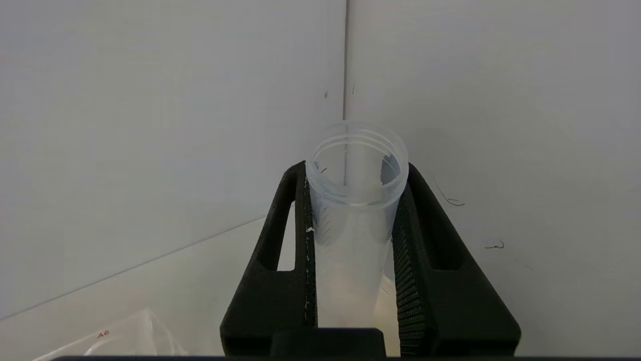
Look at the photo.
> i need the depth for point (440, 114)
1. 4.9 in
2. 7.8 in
2
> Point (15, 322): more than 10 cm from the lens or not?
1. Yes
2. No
1
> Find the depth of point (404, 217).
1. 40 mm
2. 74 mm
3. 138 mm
3
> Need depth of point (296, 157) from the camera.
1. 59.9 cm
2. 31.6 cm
2
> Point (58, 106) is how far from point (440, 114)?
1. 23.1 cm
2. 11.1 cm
1
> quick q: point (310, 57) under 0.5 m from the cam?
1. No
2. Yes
2
